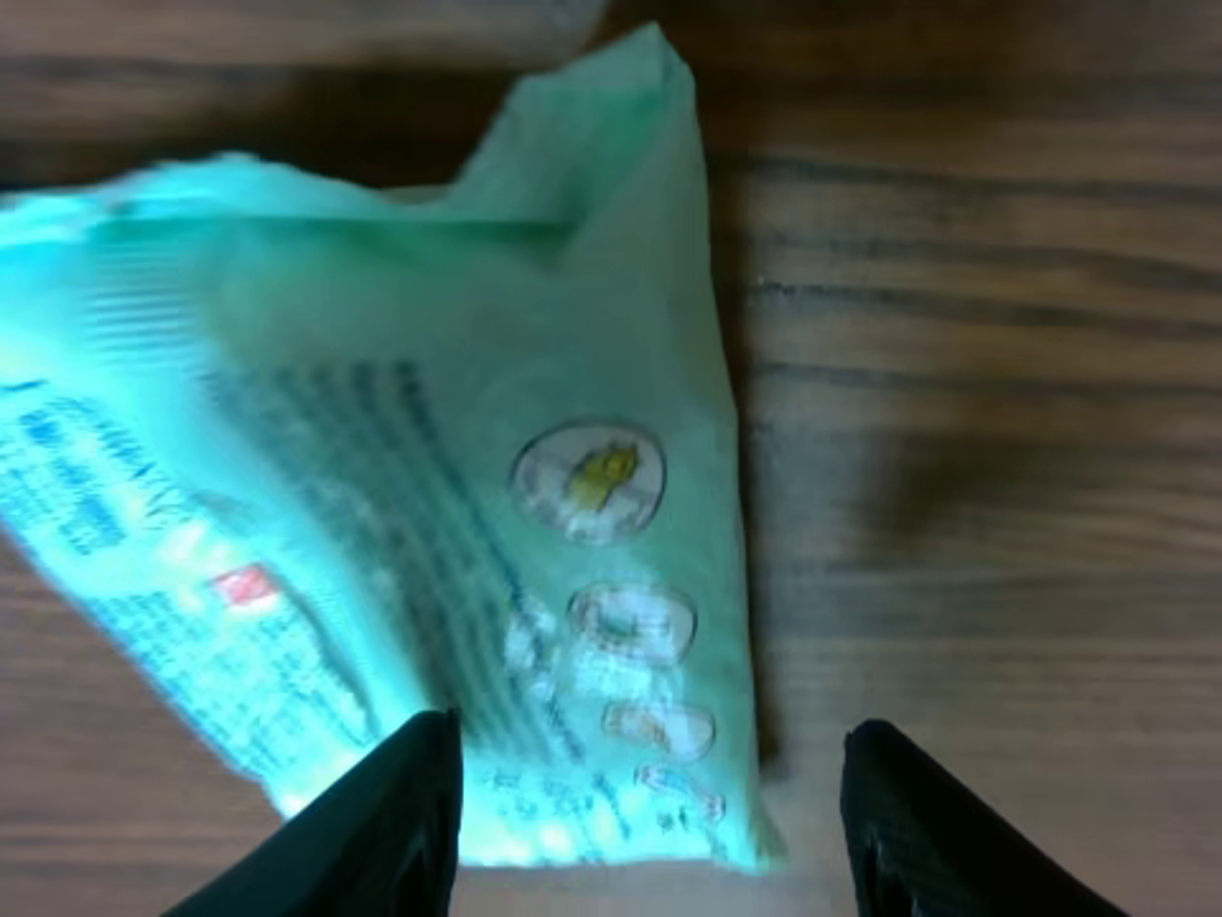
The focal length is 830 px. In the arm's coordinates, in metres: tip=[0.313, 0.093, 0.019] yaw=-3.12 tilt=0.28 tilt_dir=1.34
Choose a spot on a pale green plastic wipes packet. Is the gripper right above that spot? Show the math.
Pale green plastic wipes packet: pixel (329, 411)
Spot straight below the gripper: (661, 719)
Offset right in the picture ≈ -0.028 m
Offset up in the picture ≈ 0.046 m
Picture right, in the arm's axes = (cos(yaw), sin(yaw)) = (cos(-3.12), sin(-3.12)) = (-1.000, -0.022)
Picture up, in the arm's axes = (-sin(yaw), cos(yaw)) = (0.022, -1.000)
Move = offset right × picture right + offset up × picture up = -0.028 × (-1.000, -0.022) + 0.046 × (0.022, -1.000) = (0.029, -0.045) m
Target = tip + move = (0.313, 0.093) + (0.029, -0.045) = (0.342, 0.048) m
Distance to move = √(0.029² + (-0.045)²) = 0.054 m
Lined up (within 0.02 m)? 0.054 ≥ 0.02, so no
